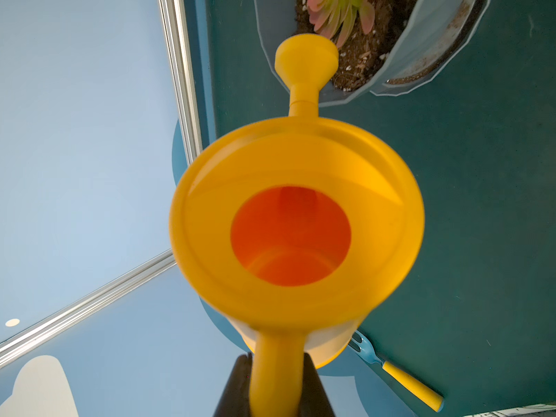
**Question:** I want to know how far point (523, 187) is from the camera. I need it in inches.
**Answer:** 8.9

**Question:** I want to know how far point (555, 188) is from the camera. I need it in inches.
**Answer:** 8.3

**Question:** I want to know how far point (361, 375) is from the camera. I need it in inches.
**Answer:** 20.9

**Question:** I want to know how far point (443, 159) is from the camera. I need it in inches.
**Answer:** 10.4

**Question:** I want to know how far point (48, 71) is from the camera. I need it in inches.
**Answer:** 13.8

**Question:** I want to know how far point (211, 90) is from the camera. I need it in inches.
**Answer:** 20.0

